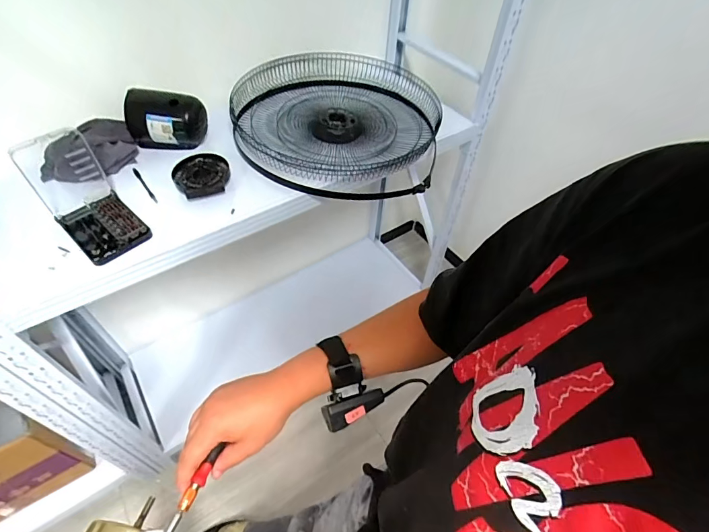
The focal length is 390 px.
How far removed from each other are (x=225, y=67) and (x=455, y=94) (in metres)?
0.712

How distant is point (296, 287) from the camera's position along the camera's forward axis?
1.673 metres

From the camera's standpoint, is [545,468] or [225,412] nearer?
[545,468]

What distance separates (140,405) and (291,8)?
1340 mm

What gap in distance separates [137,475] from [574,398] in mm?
1393

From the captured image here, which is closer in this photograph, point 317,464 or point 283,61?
point 283,61

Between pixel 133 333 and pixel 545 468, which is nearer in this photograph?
pixel 545 468

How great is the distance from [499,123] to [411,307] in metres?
0.917

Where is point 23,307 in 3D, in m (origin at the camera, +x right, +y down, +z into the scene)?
(-0.547, 0.068, 0.645)

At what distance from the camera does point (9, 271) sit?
660mm

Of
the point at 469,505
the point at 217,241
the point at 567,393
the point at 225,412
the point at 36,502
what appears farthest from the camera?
the point at 36,502

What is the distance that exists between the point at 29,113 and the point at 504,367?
130.1cm

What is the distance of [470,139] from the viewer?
1.093 metres

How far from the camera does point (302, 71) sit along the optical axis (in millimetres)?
1060

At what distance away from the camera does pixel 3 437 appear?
99.2cm

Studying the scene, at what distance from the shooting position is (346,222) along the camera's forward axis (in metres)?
1.713

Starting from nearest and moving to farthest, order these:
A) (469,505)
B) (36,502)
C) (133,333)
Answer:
(469,505), (36,502), (133,333)

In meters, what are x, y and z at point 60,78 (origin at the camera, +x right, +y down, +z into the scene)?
(-0.751, -0.478, 0.998)

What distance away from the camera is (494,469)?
251 mm

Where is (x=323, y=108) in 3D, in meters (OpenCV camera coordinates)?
(-0.079, -0.407, 1.012)

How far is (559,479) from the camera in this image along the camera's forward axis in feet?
0.709

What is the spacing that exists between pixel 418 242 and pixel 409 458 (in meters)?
1.650

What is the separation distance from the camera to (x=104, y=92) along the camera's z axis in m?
1.056
